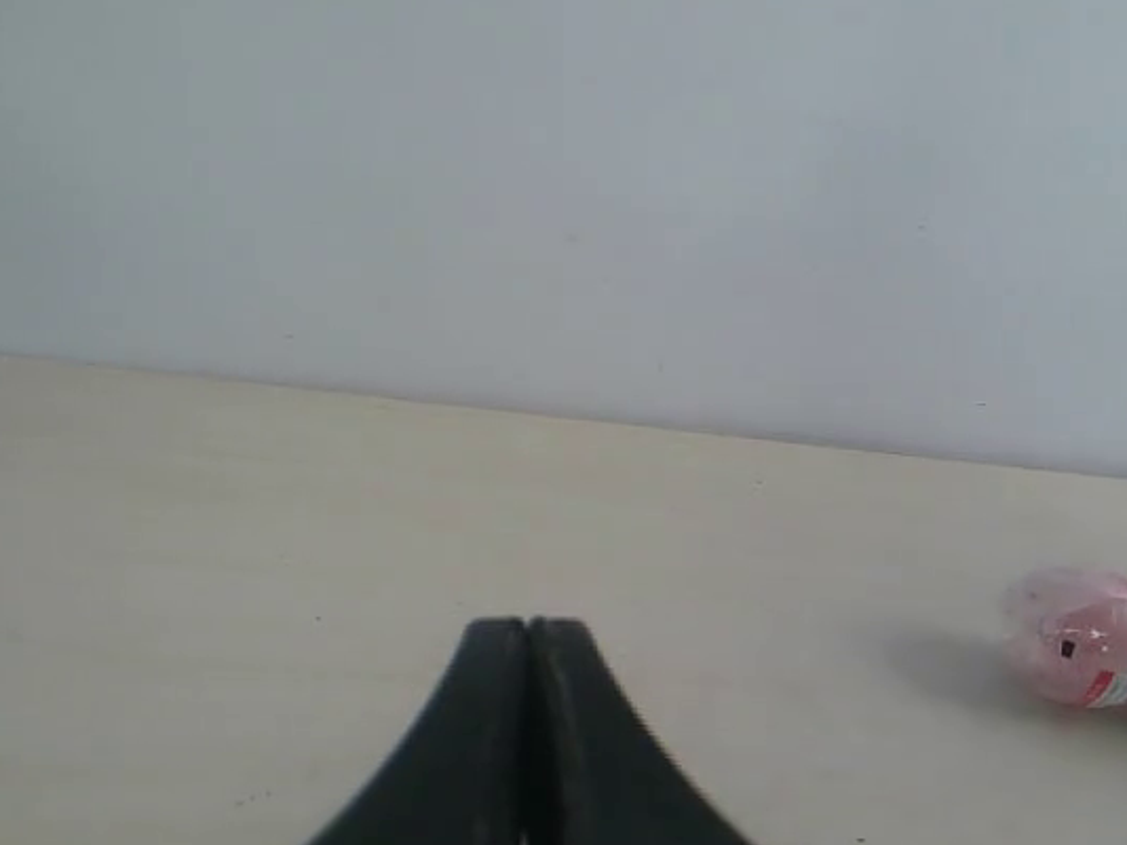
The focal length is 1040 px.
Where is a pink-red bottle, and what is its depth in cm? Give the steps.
Position in the image: (1100, 639)
Opposite edges: (1102, 705), (1109, 572)
Size in pixels = sqrt((1109 - 1102)^2 + (705 - 572)^2) = 133 px
Physical size ≈ 6.4 cm
Depth = focal length * physical size / size in pixels = 1040 * 6.4 / 133 = 50.0 cm
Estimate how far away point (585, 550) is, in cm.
56.4
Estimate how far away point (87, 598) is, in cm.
45.8
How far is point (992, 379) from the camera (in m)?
0.758
